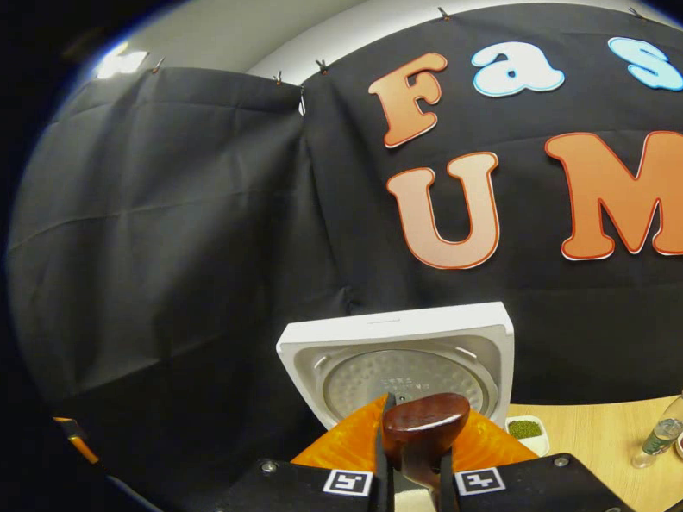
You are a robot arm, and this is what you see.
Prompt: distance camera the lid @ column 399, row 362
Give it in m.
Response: 0.234 meters.

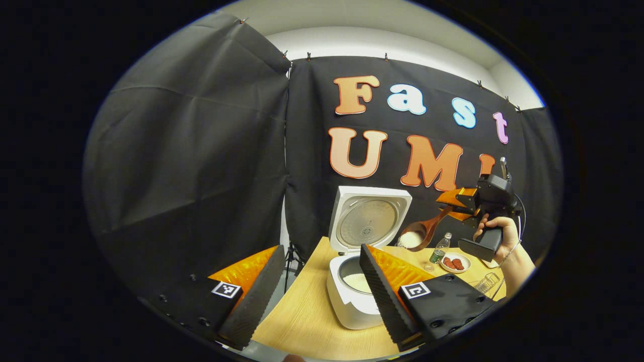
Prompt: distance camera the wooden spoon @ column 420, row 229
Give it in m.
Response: 0.319 meters.

